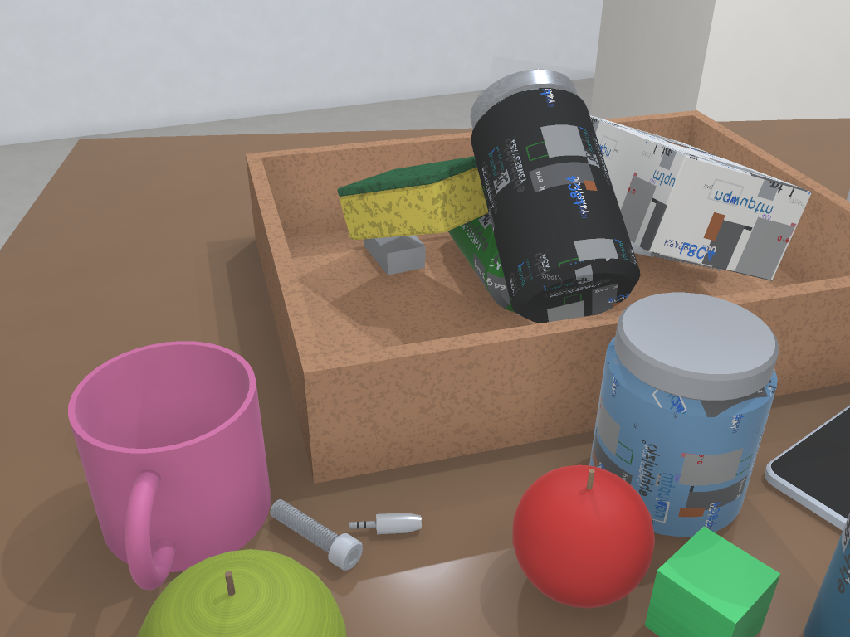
Operator: How far is the box at (699, 202) from the bolt at (319, 535)? Reply in plain English.
Robot: ~30.6 cm
Operator: Compute the norm of the vector from the block at (397, 253) to point (744, 313). Reply in plain English.
Robot: It comes to 29.0 cm.
Operator: How long would a straight line from point (574, 499) to the plug at (391, 523) be? Reply in plain English.
Robot: That's roughly 10.2 cm.
